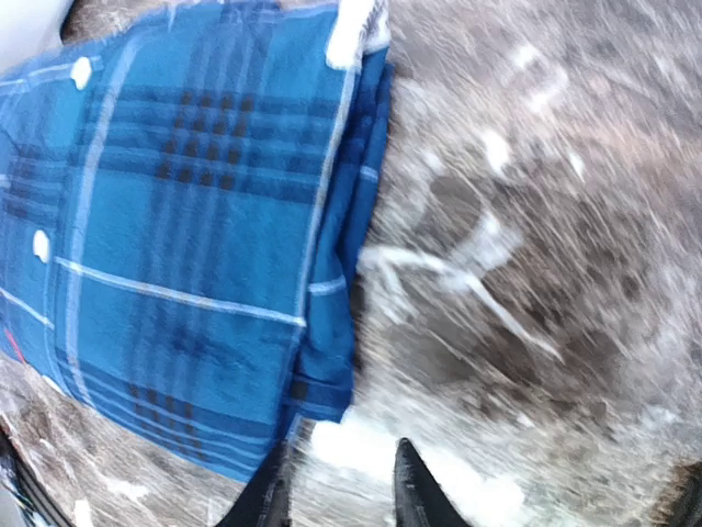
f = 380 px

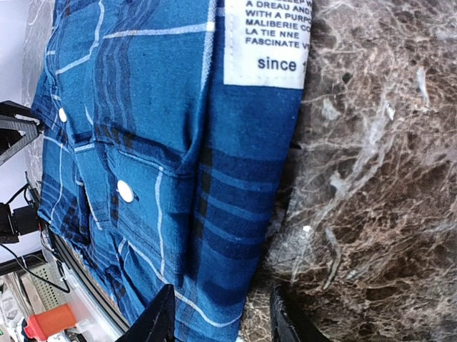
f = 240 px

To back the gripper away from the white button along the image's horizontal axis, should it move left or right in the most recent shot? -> right
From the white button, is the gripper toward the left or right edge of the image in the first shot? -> right
